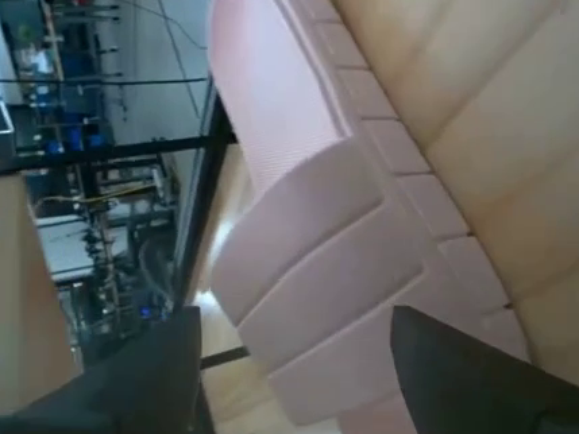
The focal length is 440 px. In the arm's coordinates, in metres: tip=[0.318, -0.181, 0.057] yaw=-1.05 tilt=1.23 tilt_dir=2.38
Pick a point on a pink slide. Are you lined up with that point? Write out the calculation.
Pink slide: pixel (350, 244)
Where the gripper would land, going straight down: (456, 277)
Gap right in the picture ≈ -0.020 m
Gap up in the picture ≈ 0.003 m
Picture right, in the arm's axes = (cos(yaw), sin(yaw)) = (cos(-1.05), sin(-1.05)) = (0.498, -0.867)
Picture up, in the arm's axes = (-sin(yaw), cos(yaw)) = (0.867, 0.498)
Move = gap right * picture right + gap up * picture up = -0.020 * (0.498, -0.867) + 0.003 * (0.867, 0.498) = (-0.007, 0.019) m
Target = tip + move = (0.318, -0.181) + (-0.007, 0.019) = (0.311, -0.162) m
Distance to move = sqrt((-0.007)^2 + 0.019^2) = 0.02025 m
Lined up (within 0.02 m)? 0.02025 >= 0.02, so no
